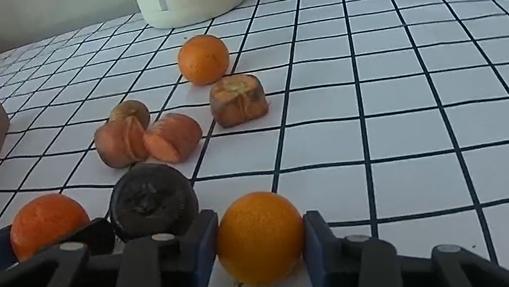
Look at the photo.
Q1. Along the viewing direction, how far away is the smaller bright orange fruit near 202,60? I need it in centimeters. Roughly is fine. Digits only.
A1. 30

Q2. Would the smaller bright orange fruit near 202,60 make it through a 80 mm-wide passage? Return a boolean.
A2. True

